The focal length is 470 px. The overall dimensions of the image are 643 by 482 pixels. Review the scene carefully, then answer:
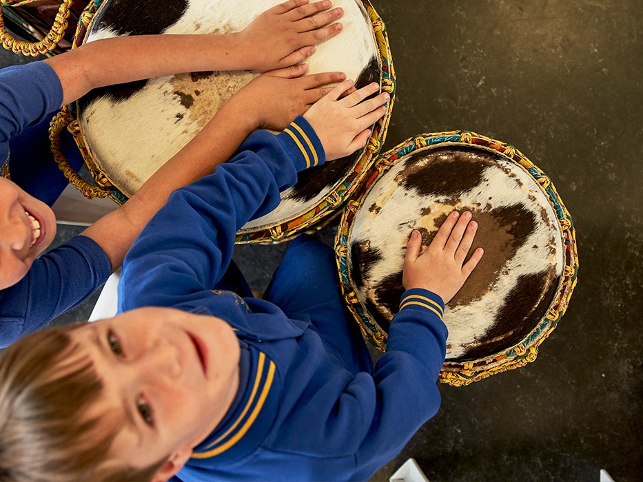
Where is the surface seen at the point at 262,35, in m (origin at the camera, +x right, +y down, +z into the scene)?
(-0.11, -0.38, 0.85)

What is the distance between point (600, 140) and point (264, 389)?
1.27 meters

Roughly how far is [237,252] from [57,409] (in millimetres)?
948

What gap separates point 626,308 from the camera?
54.8 inches

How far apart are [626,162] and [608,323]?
49 cm

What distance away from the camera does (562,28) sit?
4.61 ft

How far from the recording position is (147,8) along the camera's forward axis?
0.90 m

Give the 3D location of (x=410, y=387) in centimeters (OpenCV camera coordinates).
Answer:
(14, 24, 75)

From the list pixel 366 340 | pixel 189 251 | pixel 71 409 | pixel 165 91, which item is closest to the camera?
pixel 71 409

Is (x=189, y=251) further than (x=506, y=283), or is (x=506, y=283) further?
(x=506, y=283)

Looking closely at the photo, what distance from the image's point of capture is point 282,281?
3.40ft

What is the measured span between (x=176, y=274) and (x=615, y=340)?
4.33ft

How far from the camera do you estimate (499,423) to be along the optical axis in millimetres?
1420

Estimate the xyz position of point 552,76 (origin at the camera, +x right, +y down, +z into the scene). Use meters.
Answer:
(0.70, -0.50, 1.40)

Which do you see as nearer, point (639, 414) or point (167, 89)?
point (167, 89)

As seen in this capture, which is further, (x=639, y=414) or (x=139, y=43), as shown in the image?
(x=639, y=414)

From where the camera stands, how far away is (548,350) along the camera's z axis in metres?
1.41

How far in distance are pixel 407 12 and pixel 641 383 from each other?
1.32 metres

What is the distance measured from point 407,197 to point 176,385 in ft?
1.81

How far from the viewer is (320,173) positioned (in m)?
0.90

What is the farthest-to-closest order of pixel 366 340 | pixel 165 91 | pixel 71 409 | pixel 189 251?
pixel 366 340
pixel 165 91
pixel 189 251
pixel 71 409

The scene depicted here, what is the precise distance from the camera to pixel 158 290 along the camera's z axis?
702 mm

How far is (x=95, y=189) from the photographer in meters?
0.95
